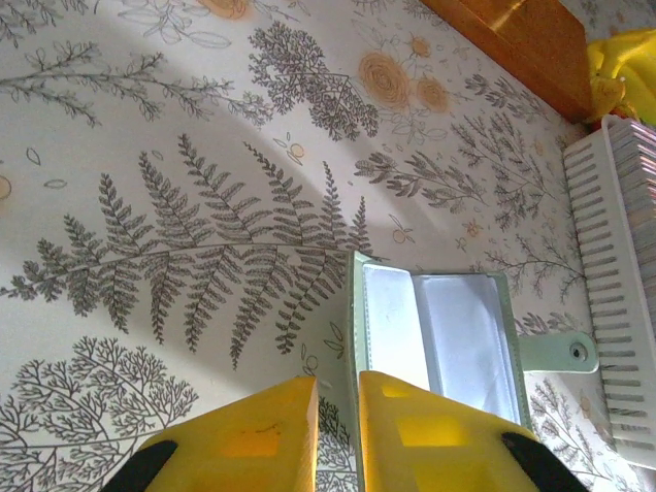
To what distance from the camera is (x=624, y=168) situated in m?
0.30

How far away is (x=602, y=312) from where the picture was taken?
296 millimetres

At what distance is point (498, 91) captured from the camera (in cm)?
32.2

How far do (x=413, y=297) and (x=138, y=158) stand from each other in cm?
14.3

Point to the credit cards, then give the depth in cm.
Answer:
(644,154), 29.5 cm

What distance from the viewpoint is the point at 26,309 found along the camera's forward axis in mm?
133

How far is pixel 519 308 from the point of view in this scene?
0.26 metres

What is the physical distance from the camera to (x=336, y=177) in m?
0.21

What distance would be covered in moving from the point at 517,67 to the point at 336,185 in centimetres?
22.9

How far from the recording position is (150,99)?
6.85 inches

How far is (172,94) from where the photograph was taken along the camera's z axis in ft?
0.59

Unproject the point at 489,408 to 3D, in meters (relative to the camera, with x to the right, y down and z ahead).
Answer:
(0.088, 0.088, 0.215)

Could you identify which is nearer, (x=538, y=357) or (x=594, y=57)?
(x=538, y=357)

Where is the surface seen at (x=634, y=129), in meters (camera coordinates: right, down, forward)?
(0.233, -0.088, 0.299)

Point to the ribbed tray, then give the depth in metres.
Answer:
(608, 298), 0.293 metres

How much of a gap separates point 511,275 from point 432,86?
142mm

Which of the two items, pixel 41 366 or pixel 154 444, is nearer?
pixel 154 444

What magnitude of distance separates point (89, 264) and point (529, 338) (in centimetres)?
23.1

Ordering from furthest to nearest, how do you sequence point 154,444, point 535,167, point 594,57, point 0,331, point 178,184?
1. point 594,57
2. point 535,167
3. point 178,184
4. point 0,331
5. point 154,444
